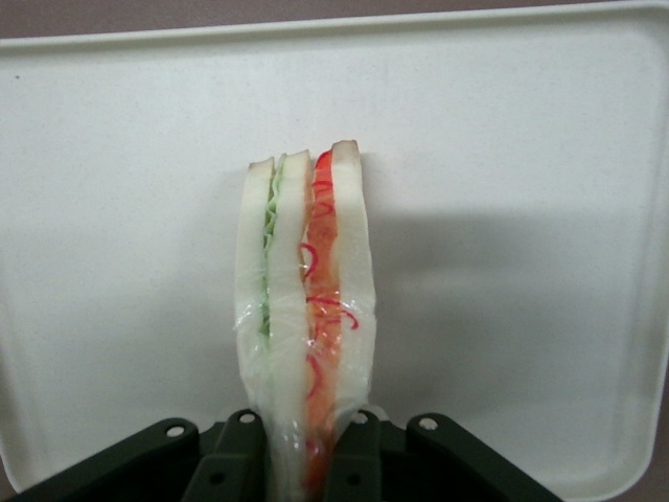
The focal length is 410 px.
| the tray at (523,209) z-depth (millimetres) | 207 |
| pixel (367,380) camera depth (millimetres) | 133 |
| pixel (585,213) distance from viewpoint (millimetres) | 207 |
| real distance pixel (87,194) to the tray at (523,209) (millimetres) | 225 |
